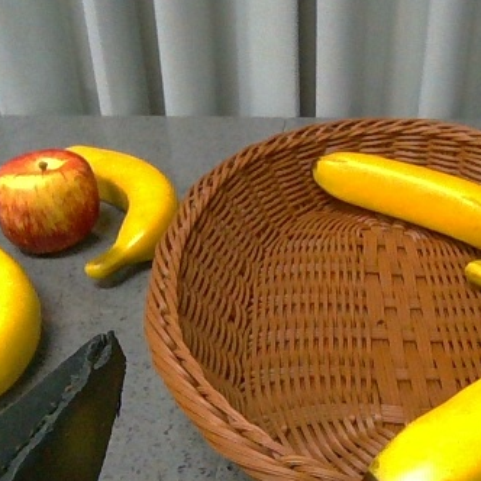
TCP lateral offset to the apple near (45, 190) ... Left 17 centimeters.
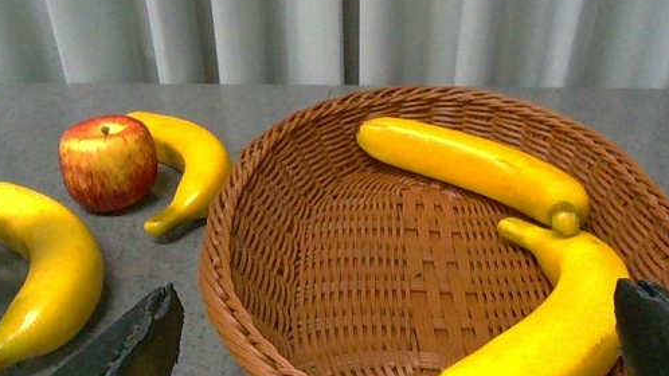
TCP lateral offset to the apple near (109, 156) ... Left 17 centimeters.
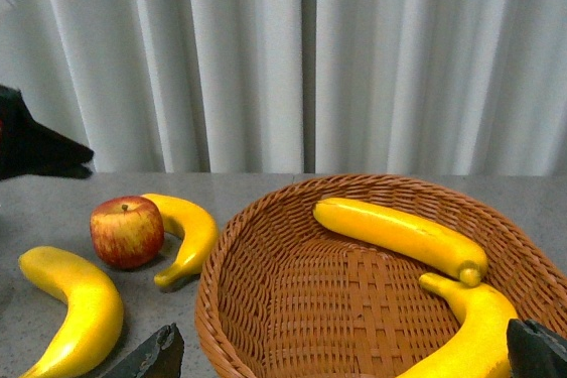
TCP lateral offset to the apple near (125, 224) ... Left 17 centimeters.
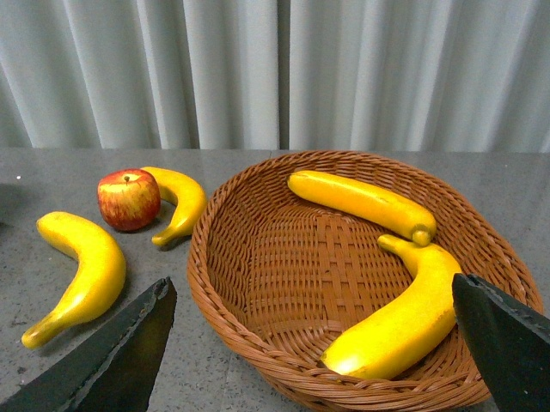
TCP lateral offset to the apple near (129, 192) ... Left 17 centimeters.
